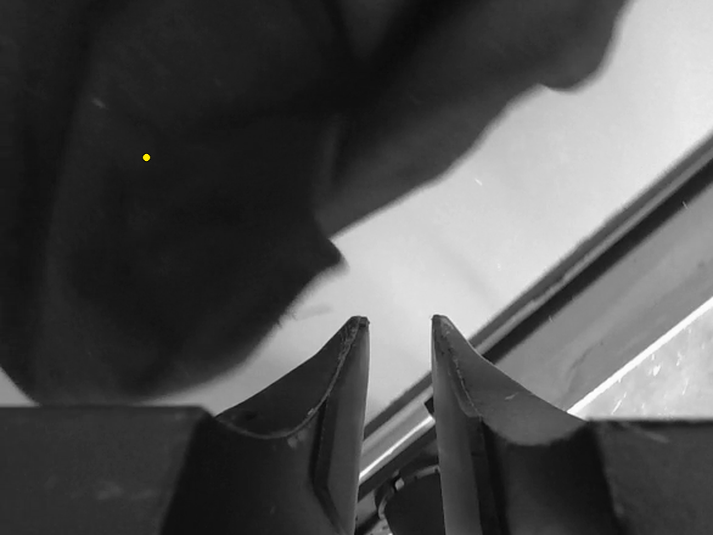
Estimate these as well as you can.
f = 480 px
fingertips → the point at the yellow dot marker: 108 mm
